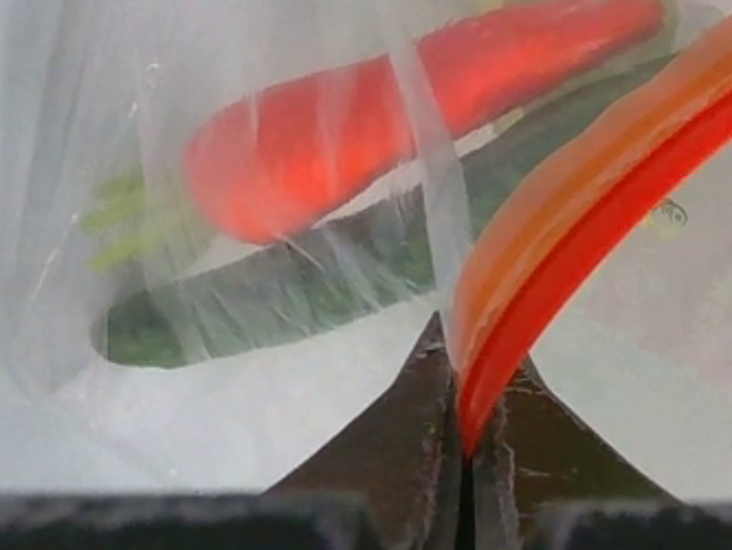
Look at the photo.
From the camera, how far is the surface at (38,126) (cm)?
32.6 cm
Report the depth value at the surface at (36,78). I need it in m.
0.323 m
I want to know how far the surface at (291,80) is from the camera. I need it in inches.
13.0 in
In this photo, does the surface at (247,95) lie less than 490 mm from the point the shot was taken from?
yep
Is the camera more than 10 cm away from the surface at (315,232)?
yep
